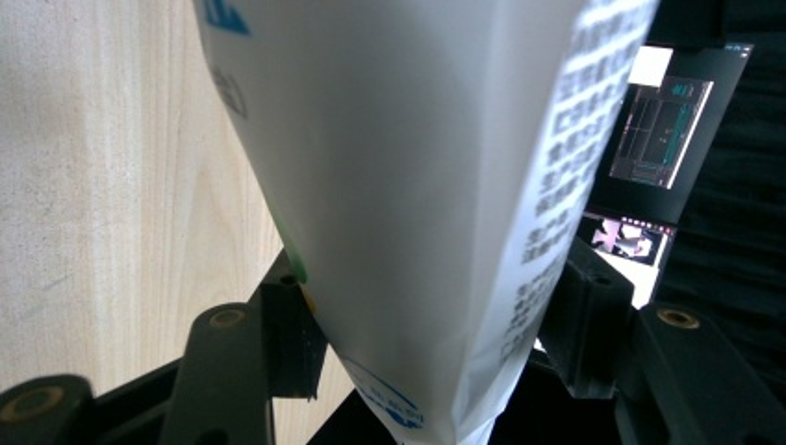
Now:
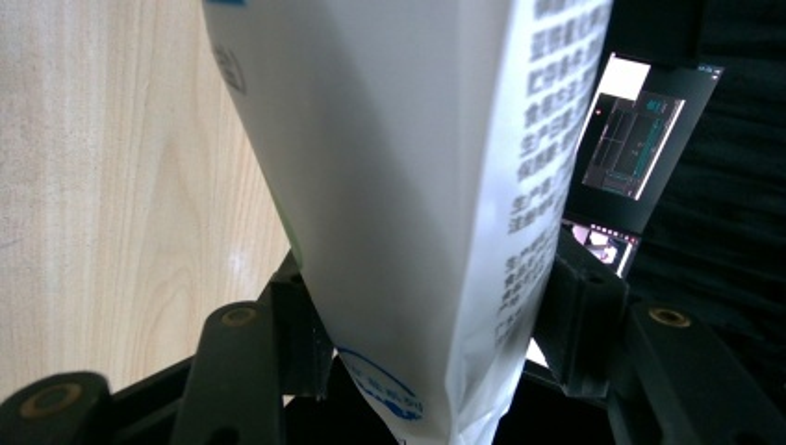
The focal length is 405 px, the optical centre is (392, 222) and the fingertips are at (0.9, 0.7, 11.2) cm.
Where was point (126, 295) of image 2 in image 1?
[170, 322]
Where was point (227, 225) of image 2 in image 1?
[260, 246]
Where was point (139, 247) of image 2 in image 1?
[179, 274]
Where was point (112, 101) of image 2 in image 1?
[147, 133]
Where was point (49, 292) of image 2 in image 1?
[99, 323]
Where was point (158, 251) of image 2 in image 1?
[197, 276]
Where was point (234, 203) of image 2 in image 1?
[266, 223]
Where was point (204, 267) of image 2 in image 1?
[241, 290]
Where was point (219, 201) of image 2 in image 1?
[252, 223]
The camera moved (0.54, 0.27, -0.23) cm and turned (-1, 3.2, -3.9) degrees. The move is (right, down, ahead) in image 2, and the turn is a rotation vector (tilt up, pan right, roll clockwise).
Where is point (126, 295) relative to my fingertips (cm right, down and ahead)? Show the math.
Same point in image 1: (170, 322)
Lens distortion: small
Without the rotation = (170, 322) rotated by (1, -3.2, 3.9) degrees = (134, 301)
Shift in x = 134 - 126 = 8 px, too small to triangulate
Estimated depth: about 20.2 cm
Right of the camera = (x - centre x) * depth / focal length = (126 - 392) * 20.2 / 405 = -13.3 cm
Down from the camera = (y - centre y) * depth / focal length = (295 - 222) * 20.2 / 405 = 3.6 cm
From the fingertips = (right, down, depth) - fingertips = (-13.3, 3.6, 20.2) - (0.9, 0.7, 11.2) = (-14.2, 2.9, 9.0) cm
Between the fingers? no
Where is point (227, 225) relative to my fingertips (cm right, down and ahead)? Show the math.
Same point in image 1: (260, 246)
Lens distortion: small
Without the rotation = (260, 246) rotated by (1, -3.2, 3.9) degrees = (233, 229)
Shift in x = 233 - 227 = 6 px, too small to triangulate
Estimated depth: about 25.2 cm
Right of the camera = (x - centre x) * depth / focal length = (227 - 392) * 25.2 / 405 = -10.3 cm
Down from the camera = (y - centre y) * depth / focal length = (225 - 222) * 25.2 / 405 = 0.2 cm
From the fingertips = (right, down, depth) - fingertips = (-10.3, 0.2, 25.2) - (0.9, 0.7, 11.2) = (-11.2, -0.5, 14.0) cm
Between the fingers? no
